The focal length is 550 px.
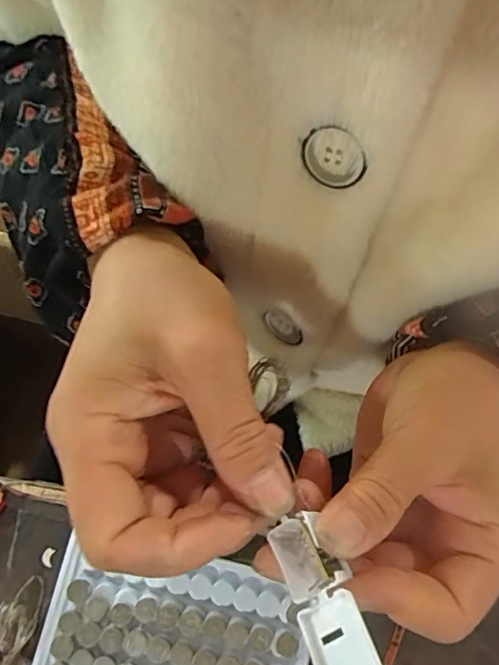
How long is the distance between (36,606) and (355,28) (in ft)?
0.963

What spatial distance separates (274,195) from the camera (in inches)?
8.77

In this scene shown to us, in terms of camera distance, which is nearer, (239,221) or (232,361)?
(232,361)

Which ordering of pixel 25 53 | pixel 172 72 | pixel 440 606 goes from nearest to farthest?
pixel 440 606
pixel 172 72
pixel 25 53

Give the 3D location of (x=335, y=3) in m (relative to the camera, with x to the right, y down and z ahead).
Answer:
(0.025, -0.093, 0.170)

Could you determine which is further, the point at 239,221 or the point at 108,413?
the point at 239,221

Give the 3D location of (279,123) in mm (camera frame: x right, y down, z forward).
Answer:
(11, -73, 208)

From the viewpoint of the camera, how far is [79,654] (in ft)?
0.832

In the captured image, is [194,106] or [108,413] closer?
[108,413]

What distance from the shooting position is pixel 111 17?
0.703 feet

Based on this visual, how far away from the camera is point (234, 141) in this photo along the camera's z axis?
0.210 m

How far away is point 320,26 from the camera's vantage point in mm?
176

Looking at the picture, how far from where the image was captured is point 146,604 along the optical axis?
0.256 metres

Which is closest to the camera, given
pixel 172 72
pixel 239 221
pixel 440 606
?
pixel 440 606

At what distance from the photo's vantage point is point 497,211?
19.9 cm

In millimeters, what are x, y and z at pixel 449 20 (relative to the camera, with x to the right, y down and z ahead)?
(55, -85, 161)

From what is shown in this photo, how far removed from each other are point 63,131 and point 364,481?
184 millimetres

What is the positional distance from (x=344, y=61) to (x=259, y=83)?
0.031 metres

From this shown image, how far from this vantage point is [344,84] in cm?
18.6

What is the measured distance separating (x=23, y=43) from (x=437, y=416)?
25.4 cm

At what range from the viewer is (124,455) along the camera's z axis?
17.2cm

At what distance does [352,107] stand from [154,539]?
0.152 meters
